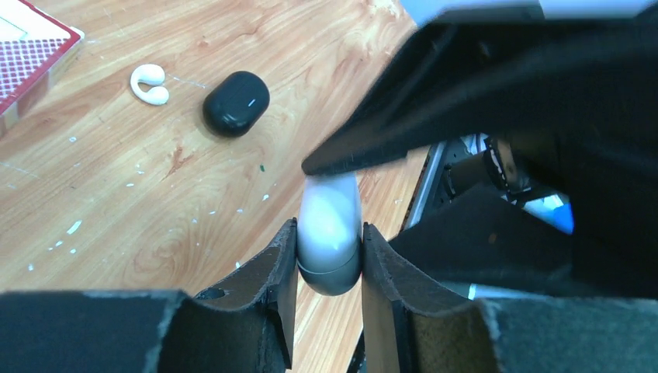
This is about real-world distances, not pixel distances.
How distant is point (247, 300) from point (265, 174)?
0.215 m
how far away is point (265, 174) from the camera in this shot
0.279 m
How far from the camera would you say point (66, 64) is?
0.203 m
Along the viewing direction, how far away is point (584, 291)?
0.119 m
